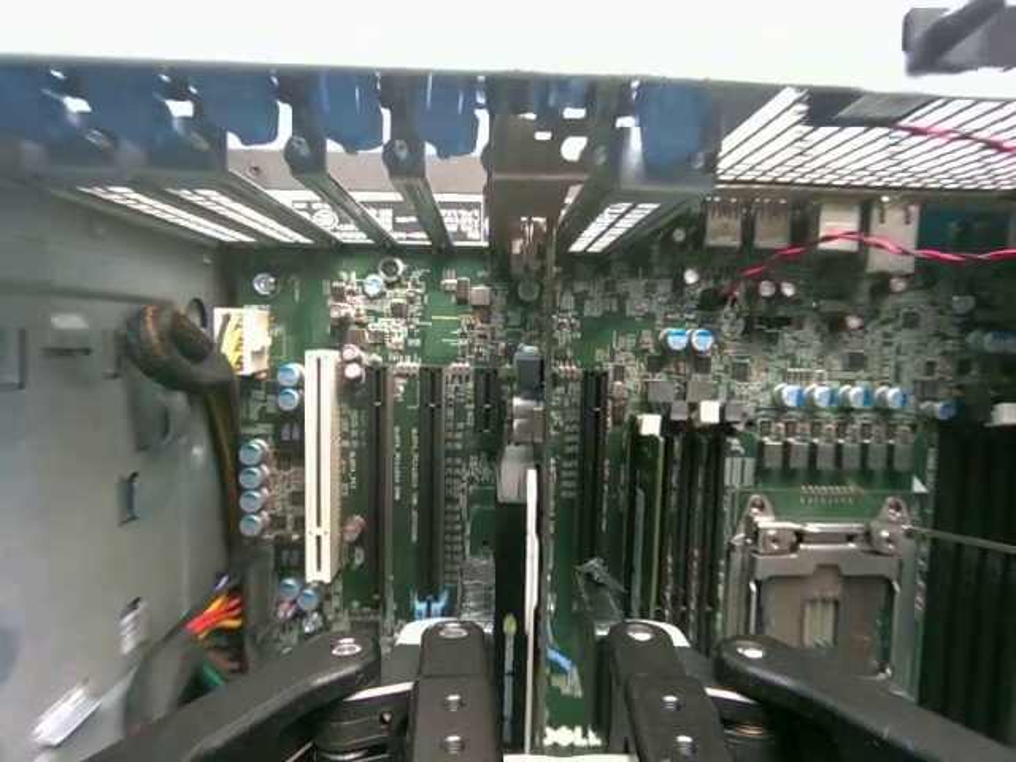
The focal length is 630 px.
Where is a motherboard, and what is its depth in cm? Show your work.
Location: (727, 405)
Opposite edges: (245, 516), (935, 443)
Span in pixels = √((935 − 245)² + (516 − 443)²) = 694 px
Actual span ≈ 27.2 cm
Distance = focal length × actual span ÷ span in pixels = 630 × 27.2 ÷ 694 = 24.7 cm
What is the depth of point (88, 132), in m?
0.123
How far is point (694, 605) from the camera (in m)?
0.246
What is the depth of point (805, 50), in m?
0.088
